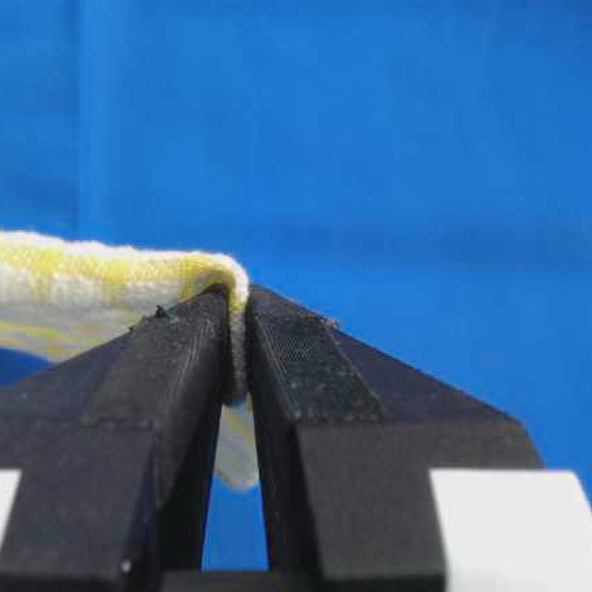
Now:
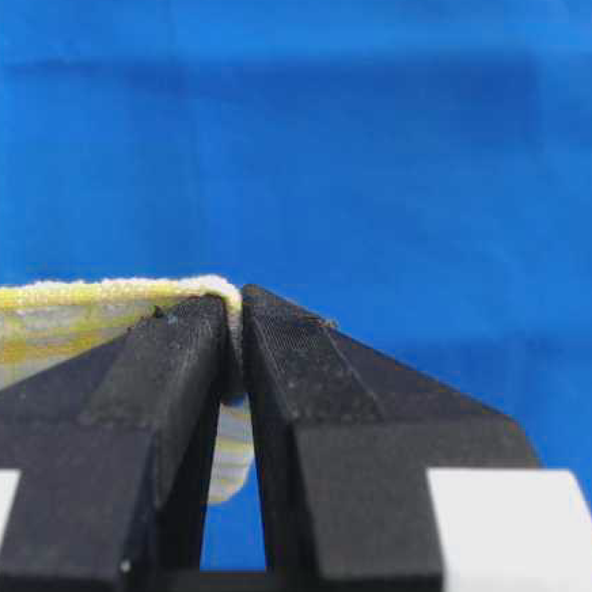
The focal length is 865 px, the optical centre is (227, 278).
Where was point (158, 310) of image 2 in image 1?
moved
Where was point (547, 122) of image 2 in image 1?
out of view
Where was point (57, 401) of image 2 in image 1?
on the gripper
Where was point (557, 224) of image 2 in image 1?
out of view
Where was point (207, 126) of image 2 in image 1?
out of view
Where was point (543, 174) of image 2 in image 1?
out of view
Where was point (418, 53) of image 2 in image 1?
out of view
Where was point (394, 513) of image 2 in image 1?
on the gripper
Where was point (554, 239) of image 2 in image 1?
out of view
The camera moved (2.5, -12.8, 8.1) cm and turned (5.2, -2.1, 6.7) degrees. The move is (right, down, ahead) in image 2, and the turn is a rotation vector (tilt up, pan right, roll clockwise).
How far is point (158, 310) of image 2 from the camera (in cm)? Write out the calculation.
Same point in image 1: it moved, so can't triangulate
Depth ≈ 14.9 cm
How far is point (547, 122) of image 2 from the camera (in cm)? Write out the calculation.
Same point in image 1: out of view, so can't triangulate
Depth ≈ 36.7 cm
